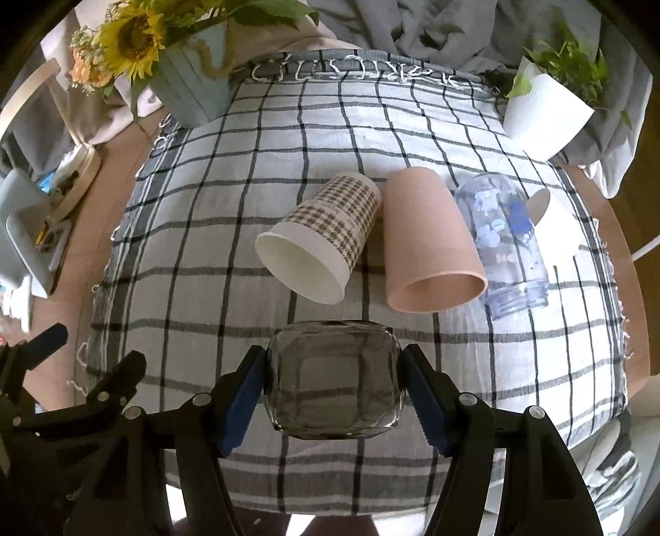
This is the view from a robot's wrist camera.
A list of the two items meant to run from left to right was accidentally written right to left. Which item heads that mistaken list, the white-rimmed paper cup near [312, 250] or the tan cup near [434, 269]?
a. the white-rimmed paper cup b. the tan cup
b.
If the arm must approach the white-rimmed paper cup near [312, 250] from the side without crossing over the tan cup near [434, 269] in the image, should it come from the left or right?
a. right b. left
b.
